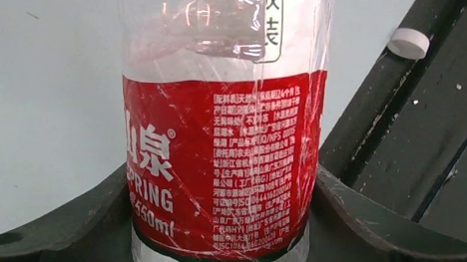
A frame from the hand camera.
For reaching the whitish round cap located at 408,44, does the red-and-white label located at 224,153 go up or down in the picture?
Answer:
up
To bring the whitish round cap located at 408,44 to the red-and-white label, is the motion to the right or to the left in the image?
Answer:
left
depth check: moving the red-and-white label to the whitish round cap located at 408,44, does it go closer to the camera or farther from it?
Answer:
farther
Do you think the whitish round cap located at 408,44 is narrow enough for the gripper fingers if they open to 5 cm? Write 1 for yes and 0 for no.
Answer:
1
